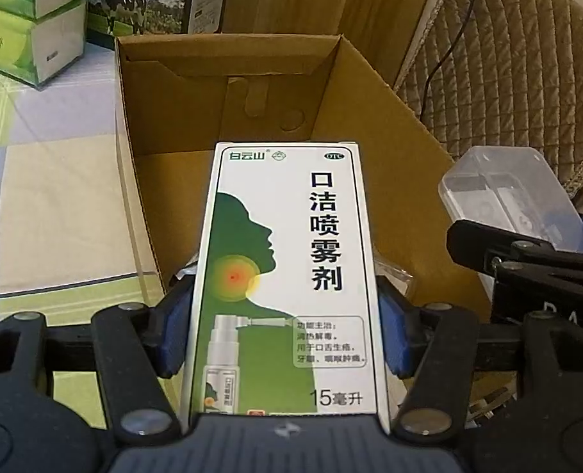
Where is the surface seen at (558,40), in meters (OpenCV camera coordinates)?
(0.399, -0.277, 0.585)

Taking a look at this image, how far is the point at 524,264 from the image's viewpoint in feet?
0.45

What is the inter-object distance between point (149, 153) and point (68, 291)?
6.44 inches

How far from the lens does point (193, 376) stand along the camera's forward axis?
12.0 cm

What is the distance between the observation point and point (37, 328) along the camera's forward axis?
0.280 feet

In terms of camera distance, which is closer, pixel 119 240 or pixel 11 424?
pixel 11 424

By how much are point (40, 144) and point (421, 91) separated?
65.4 cm

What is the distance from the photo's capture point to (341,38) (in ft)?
1.37

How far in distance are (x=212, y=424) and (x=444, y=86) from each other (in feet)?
2.70

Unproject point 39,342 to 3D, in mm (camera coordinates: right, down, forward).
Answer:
(-48, 22, 81)

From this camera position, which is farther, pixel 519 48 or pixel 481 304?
pixel 519 48

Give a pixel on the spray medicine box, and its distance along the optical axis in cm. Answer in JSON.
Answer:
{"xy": [290, 274], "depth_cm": 14.0}

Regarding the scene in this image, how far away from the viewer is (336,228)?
151 millimetres

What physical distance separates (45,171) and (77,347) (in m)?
0.36

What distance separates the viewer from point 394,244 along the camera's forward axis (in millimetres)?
405

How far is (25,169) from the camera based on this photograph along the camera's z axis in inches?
15.49

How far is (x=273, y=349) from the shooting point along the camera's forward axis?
126mm

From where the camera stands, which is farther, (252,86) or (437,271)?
(252,86)
